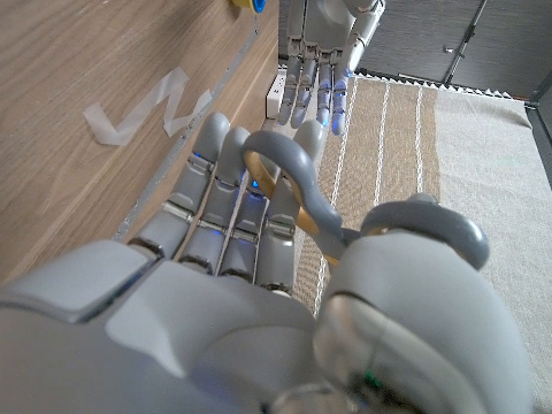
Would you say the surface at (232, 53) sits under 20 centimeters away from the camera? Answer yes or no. No
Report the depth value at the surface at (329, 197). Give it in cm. 67.7 centimeters
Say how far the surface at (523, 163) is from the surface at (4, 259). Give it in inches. 42.6 inches
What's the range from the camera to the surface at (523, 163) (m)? 0.737 meters
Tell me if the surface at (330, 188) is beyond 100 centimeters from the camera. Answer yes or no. No
